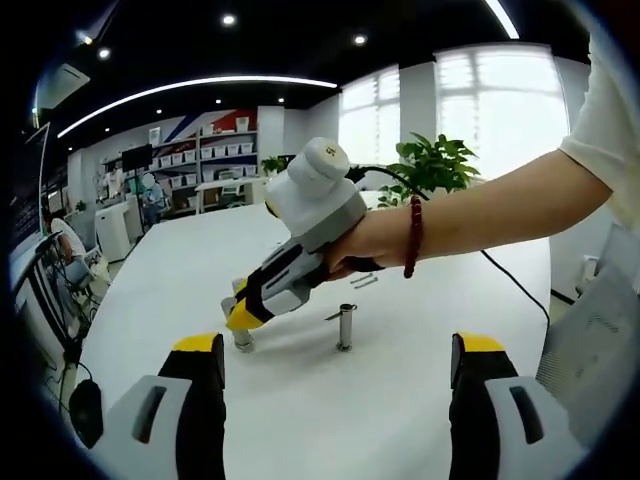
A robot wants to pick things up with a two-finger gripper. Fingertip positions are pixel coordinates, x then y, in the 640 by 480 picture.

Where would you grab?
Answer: [[320, 328], [373, 327]]

